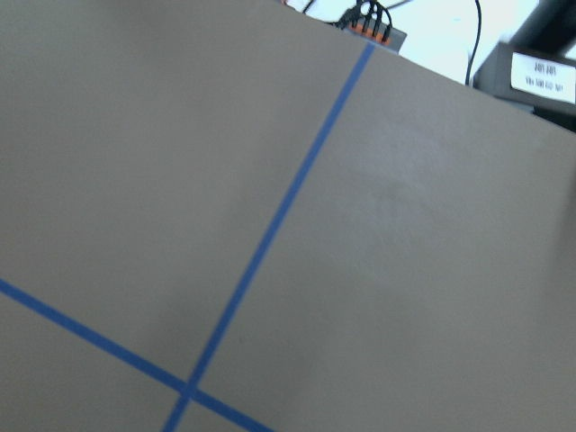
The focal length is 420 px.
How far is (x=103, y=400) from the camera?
0.35m

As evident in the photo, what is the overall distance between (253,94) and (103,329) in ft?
0.90

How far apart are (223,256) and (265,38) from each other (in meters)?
0.25

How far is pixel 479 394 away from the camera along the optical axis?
368mm

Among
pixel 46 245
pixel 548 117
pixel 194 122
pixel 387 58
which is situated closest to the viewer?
pixel 46 245

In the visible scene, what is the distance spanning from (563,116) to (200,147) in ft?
1.40

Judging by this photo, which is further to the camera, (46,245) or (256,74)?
(256,74)

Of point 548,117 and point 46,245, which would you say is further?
point 548,117

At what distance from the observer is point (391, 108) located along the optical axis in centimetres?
44.6

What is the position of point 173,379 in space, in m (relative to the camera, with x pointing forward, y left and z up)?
(0.362, 0.101, -0.143)

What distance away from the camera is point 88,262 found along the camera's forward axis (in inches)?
15.27

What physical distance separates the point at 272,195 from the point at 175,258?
0.362 feet

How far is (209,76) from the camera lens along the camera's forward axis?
449 millimetres

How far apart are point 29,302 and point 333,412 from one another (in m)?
0.29

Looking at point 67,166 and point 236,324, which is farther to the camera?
point 67,166

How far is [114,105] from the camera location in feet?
1.43

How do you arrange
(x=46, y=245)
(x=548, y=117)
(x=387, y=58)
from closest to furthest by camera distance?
(x=46, y=245), (x=387, y=58), (x=548, y=117)

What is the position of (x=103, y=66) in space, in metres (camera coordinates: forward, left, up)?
(0.448, 0.200, 0.160)

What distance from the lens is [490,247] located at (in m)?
0.41

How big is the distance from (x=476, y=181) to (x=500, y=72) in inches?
6.87

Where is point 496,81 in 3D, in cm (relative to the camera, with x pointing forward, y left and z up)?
(50.7, -25.3, 16.3)

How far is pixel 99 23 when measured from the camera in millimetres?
463

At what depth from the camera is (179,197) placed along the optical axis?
0.41m
